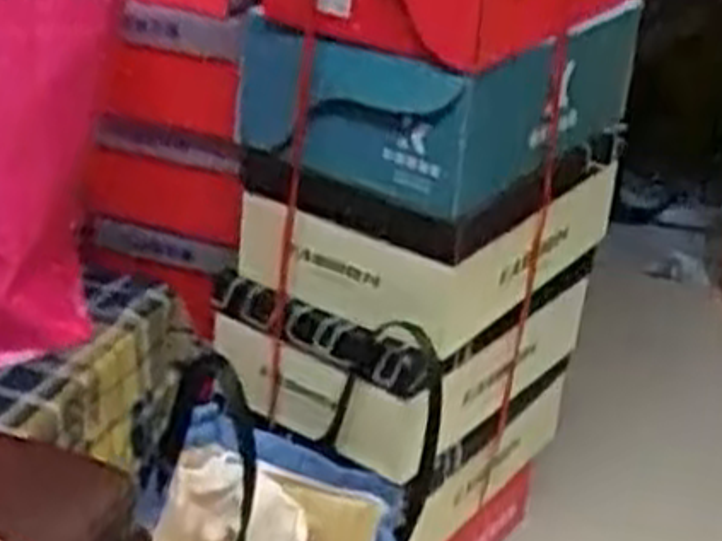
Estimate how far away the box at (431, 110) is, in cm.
109.5
